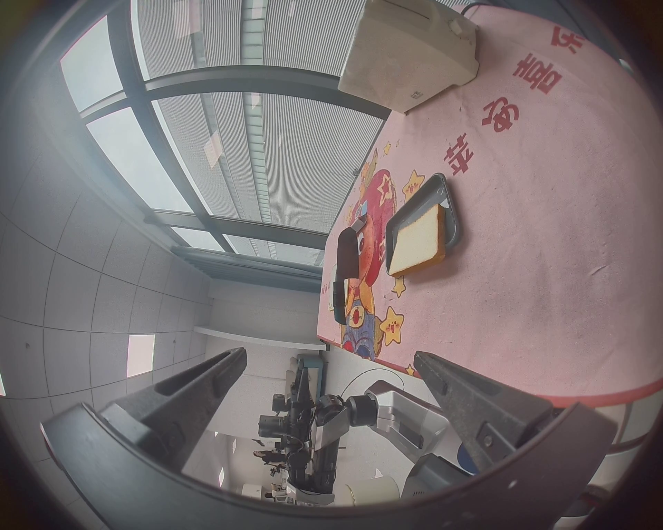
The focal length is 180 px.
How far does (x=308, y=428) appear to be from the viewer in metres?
0.34

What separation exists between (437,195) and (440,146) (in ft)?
0.26

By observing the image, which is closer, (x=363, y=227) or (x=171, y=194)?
(x=363, y=227)

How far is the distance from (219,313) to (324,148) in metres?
4.05

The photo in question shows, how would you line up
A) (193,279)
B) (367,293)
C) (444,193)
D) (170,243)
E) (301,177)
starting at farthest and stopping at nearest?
(193,279), (170,243), (301,177), (367,293), (444,193)

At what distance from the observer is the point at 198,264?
2.64 metres

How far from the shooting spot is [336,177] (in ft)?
3.52

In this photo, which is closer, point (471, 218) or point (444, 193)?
point (471, 218)

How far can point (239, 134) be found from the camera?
2.539ft

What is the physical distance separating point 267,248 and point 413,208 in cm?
246.7

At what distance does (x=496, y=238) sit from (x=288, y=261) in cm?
267.1

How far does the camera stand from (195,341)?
2977mm

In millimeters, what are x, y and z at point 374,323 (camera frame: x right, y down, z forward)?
(87, 118, 341)

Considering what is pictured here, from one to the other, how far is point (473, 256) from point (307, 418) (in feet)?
1.55

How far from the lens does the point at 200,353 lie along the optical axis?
122.92 inches

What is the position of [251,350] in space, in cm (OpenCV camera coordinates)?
(-175.7, 190.8, 353.3)

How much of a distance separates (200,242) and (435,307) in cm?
297.6

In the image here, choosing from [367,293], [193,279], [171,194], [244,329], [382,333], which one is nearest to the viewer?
[382,333]

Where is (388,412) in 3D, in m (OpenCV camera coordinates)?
(0.141, 0.368, 0.352)

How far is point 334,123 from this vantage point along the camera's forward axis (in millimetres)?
720

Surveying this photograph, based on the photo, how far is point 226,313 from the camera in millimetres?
3597

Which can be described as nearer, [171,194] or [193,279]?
[171,194]

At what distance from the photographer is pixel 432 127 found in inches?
8.50
